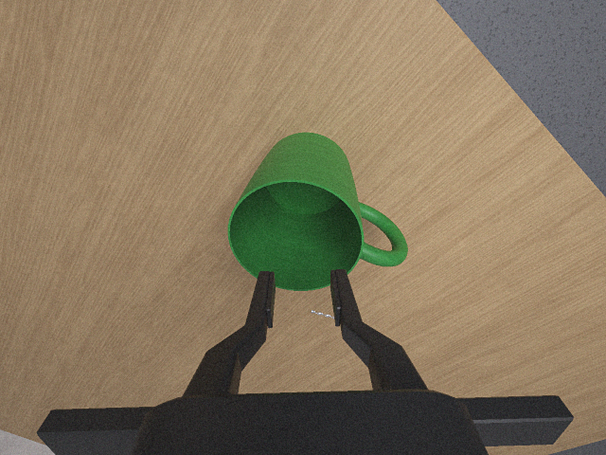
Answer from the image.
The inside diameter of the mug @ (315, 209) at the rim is 7 centimeters.
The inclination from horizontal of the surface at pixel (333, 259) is 89°.
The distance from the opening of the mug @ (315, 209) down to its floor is 8 centimeters.
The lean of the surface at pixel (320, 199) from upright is 90°.
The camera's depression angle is 56°.
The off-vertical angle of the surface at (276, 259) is 1°.
